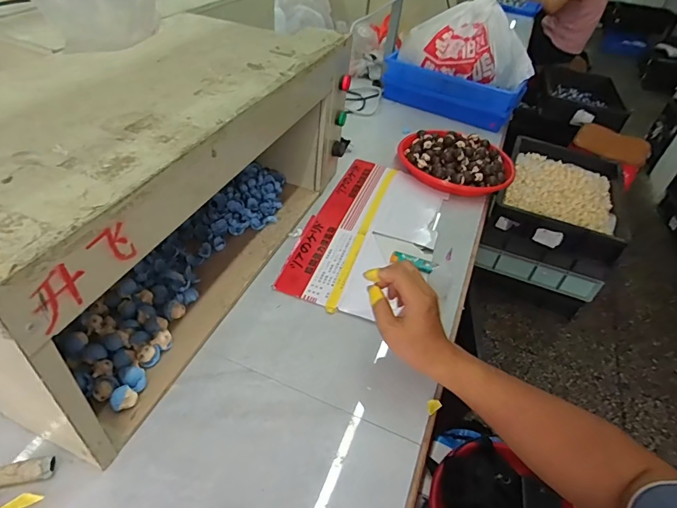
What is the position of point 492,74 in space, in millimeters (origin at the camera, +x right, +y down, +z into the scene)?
(381, -447, 1058)

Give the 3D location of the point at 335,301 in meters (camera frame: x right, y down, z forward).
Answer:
(-0.005, 0.072, 0.639)

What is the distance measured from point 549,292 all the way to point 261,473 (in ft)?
4.675

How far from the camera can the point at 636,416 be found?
1349mm

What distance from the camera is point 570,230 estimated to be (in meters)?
1.276

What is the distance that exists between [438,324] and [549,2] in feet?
7.716

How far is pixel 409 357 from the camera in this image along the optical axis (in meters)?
0.497

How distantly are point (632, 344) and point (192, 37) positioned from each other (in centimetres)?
171.4

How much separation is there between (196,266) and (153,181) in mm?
297

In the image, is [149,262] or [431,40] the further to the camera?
[431,40]

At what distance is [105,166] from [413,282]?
34.0 centimetres

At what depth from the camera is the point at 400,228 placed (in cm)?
78.1

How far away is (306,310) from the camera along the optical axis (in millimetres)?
623

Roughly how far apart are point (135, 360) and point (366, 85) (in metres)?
1.033

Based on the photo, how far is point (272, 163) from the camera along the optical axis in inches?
32.54

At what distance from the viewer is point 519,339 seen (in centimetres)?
152.5

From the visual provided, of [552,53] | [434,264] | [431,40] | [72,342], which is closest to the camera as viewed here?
[72,342]

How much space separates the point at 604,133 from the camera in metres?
1.762

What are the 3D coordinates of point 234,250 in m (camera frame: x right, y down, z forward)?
(-0.171, -0.005, 0.686)

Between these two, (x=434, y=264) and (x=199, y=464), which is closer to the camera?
(x=199, y=464)

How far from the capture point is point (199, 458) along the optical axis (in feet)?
1.501

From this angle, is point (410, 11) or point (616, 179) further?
point (616, 179)

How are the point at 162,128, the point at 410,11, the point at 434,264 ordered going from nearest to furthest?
the point at 162,128 < the point at 434,264 < the point at 410,11
